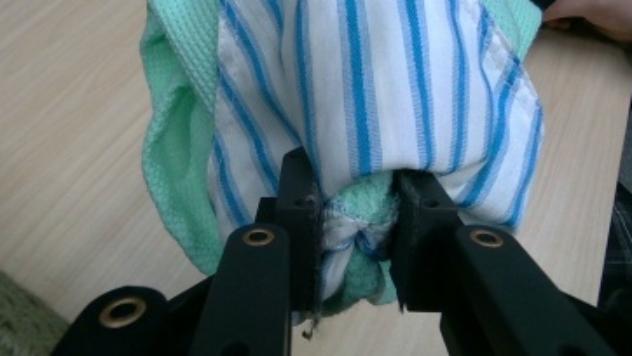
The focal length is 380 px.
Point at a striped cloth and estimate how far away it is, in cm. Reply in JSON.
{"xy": [374, 77], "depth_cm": 8.3}
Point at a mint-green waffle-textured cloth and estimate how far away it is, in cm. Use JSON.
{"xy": [180, 34], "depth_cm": 11.0}
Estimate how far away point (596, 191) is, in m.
0.312
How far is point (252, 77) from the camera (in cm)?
10.2
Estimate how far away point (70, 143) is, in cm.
29.0
